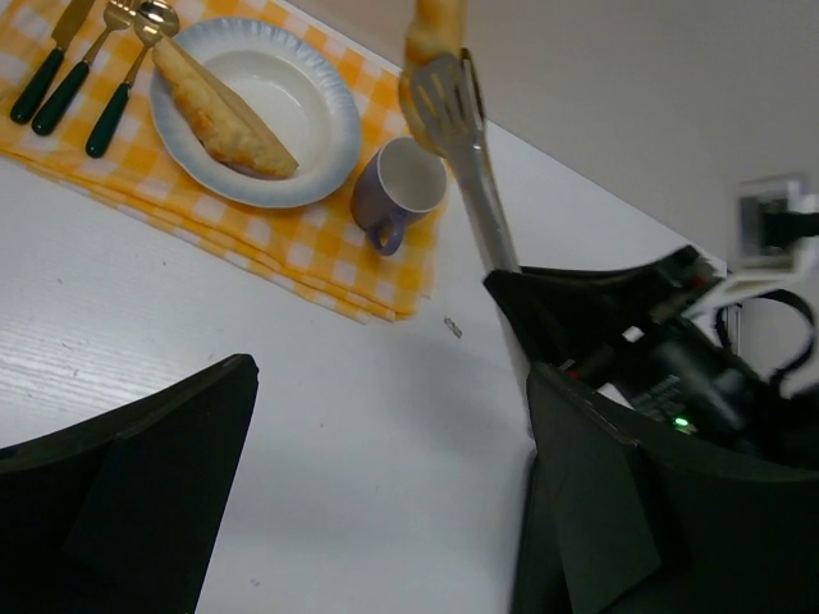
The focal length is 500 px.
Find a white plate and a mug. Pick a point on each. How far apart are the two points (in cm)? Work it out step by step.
White plate: pixel (283, 77), depth ≈ 54.2 cm
Mug: pixel (402, 184), depth ≈ 55.1 cm
Offset in the image plane ≈ 17.3 cm
Depth offset = 55.1 − 54.2 = 0.9 cm
Total distance = √(offset in the image plane² + depth offset²) = √(17.3² + 0.9²) = 17.3 cm
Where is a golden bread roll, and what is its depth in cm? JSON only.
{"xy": [234, 134], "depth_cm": 45.1}
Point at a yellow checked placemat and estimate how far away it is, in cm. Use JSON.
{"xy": [311, 250], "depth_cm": 53.4}
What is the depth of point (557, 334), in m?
0.30
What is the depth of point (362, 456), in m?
0.53
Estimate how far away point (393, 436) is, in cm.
55.0
